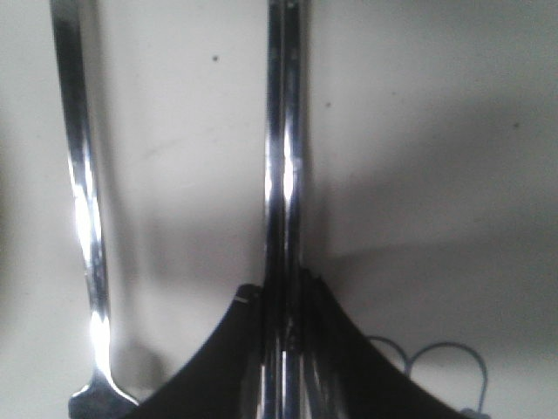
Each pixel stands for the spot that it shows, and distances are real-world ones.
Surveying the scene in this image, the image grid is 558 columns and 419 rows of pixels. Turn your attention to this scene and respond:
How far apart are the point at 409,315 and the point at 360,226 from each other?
0.099 ft

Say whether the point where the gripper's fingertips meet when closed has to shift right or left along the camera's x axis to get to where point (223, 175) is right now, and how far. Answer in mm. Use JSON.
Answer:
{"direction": "left", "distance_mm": 18}

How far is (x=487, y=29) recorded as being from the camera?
0.101 m

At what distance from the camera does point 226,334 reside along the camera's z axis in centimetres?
8.7

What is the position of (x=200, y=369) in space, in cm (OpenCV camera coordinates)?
(-1.3, 3.0, 7.5)

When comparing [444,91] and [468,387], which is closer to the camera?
[444,91]

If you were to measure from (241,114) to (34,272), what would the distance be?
0.270 feet

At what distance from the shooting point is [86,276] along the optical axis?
5.16 inches

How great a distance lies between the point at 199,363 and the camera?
77 millimetres

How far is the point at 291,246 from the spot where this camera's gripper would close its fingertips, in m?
0.019

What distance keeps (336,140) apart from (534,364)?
0.085 meters

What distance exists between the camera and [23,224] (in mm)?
130

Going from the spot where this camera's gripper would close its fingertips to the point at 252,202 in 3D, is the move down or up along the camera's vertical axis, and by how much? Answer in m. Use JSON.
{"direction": "up", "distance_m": 0.031}

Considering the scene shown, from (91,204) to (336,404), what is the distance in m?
0.090

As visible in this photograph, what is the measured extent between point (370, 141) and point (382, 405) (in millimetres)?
67

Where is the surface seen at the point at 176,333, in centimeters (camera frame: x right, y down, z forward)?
(-3.1, 4.2, 13.5)

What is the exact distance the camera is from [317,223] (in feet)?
0.390

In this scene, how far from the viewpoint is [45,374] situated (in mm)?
145

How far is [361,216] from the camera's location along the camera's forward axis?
0.384 ft

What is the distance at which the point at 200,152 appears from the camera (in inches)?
4.63

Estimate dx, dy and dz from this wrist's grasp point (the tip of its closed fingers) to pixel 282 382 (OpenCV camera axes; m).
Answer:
(-0.001, 0.020, 0.007)

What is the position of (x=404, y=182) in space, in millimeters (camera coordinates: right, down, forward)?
(34, -5, 113)

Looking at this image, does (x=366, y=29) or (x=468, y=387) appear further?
(x=468, y=387)

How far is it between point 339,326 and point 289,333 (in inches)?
1.41
